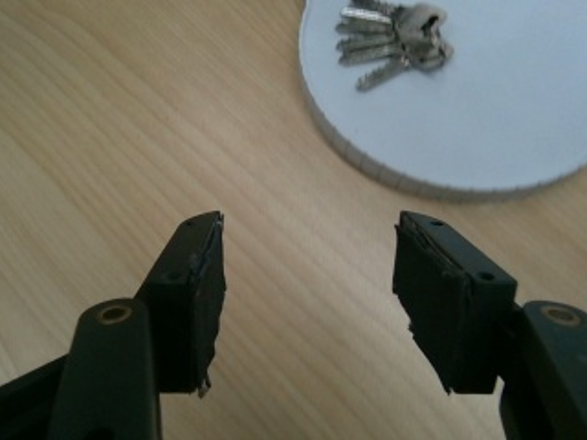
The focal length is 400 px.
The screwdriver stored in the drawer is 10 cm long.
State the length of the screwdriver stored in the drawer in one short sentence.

The screwdriver is 10 cm long.

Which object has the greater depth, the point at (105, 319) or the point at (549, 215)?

the point at (549, 215)

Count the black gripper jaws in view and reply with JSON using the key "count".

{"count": 2}

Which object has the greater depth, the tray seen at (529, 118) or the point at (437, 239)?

the tray seen at (529, 118)

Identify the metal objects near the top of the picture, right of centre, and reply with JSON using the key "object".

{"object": "bunch of keys"}

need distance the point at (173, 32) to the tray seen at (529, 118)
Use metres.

roughly 0.199 meters

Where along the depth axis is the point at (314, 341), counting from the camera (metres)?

roughly 0.178 meters

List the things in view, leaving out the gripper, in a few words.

Keys, round white tray, wood-grain surface

